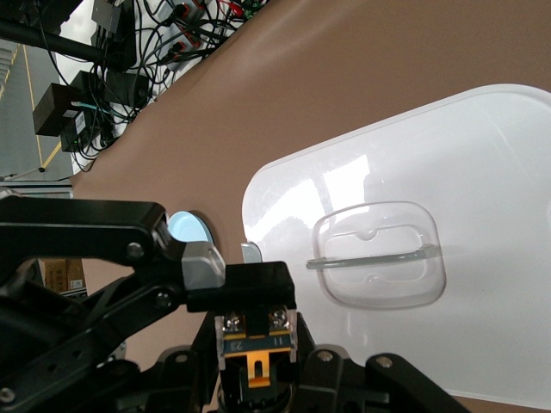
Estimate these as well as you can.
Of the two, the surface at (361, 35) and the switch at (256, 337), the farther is the surface at (361, 35).
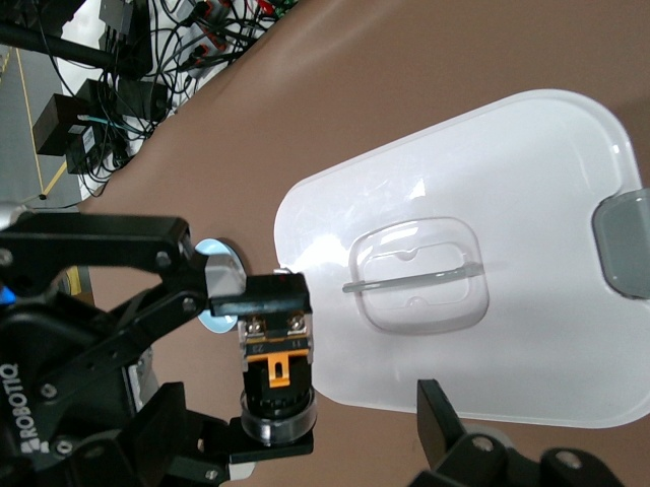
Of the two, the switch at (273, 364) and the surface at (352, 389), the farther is the surface at (352, 389).
